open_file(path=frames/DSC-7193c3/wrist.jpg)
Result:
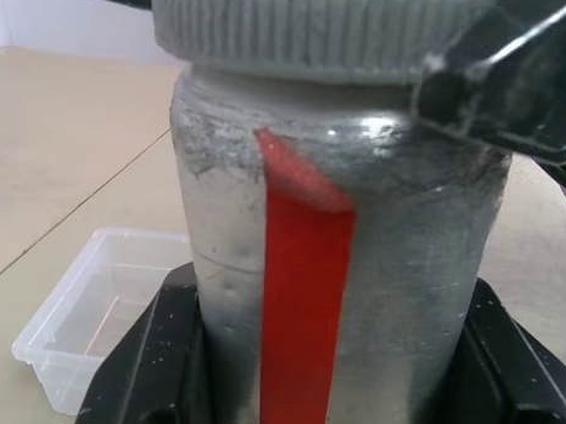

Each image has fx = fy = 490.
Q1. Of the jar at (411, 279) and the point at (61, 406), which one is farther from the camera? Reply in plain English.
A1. The more distant is the point at (61, 406).

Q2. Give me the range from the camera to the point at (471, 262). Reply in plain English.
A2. Estimated at 6.2 cm.

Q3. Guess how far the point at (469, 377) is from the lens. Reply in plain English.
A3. 6.7 cm from the camera.

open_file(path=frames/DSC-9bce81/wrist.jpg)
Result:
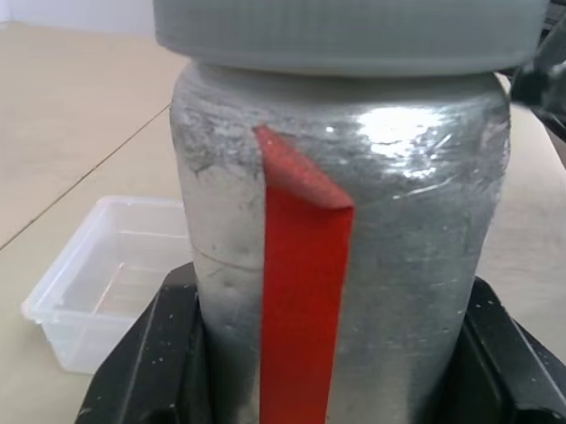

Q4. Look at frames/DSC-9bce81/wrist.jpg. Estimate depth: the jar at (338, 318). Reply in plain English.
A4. The jar at (338, 318) sits about 5.9 cm away.

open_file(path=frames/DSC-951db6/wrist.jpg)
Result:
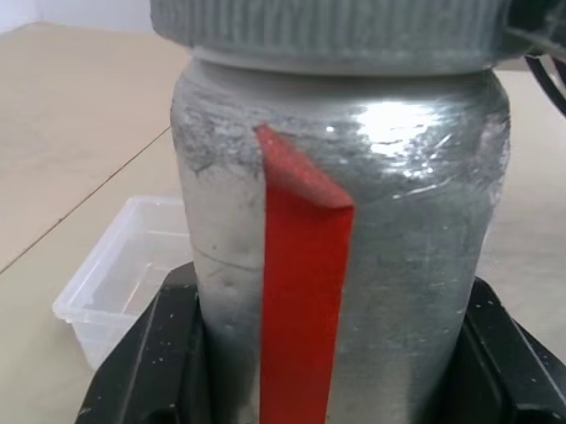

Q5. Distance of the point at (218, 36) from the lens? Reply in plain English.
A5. It's roughly 5.6 cm from the lens.

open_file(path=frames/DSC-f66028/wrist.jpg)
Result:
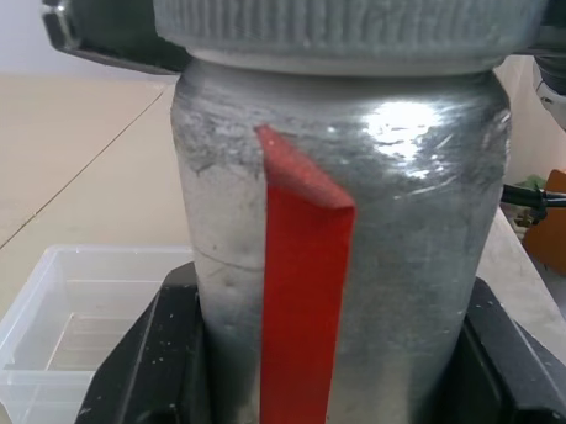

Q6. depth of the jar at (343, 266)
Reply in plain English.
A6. It's 5.7 cm away.

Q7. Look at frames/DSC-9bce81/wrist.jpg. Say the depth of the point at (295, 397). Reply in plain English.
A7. Somewhere near 6.4 cm.

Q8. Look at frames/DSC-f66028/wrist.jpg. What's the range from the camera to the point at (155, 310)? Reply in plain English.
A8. Its depth is about 7.3 cm.

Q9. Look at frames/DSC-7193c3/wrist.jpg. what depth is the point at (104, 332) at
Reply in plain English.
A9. 25.1 cm, roughly.

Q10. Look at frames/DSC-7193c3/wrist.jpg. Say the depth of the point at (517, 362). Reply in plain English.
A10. 6.4 cm or so.

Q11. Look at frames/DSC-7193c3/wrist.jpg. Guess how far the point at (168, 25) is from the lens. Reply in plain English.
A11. Roughly 5.9 cm from the viewpoint.

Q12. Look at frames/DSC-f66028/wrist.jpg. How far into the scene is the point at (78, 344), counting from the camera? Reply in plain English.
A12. Roughly 25.0 cm.

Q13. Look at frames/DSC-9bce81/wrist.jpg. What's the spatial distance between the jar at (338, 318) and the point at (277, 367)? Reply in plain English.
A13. Estimated: 1.1 cm.

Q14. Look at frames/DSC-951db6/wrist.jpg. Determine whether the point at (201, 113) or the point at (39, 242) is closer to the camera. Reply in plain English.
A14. Pretty sure it's the point at (201, 113).

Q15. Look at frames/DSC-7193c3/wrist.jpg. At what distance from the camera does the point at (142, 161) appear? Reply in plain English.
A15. 45.9 cm or so.

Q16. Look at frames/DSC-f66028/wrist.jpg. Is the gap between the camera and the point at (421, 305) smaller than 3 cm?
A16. nope

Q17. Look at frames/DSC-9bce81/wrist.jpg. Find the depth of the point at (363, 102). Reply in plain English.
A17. It's about 5.5 cm away.

